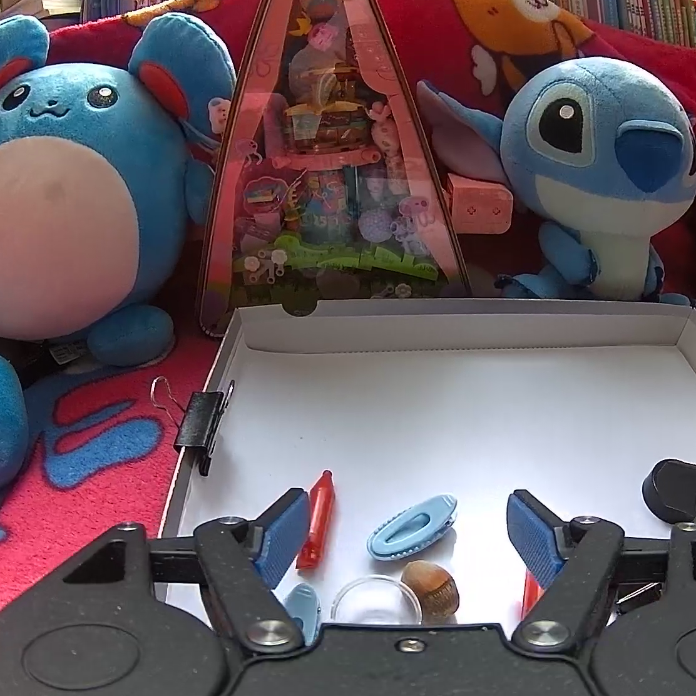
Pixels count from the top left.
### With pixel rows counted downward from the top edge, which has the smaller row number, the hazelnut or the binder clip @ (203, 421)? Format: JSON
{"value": "the binder clip"}

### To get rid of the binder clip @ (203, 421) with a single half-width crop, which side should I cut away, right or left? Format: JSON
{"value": "left"}

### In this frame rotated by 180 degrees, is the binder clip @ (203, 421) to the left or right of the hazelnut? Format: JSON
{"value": "right"}

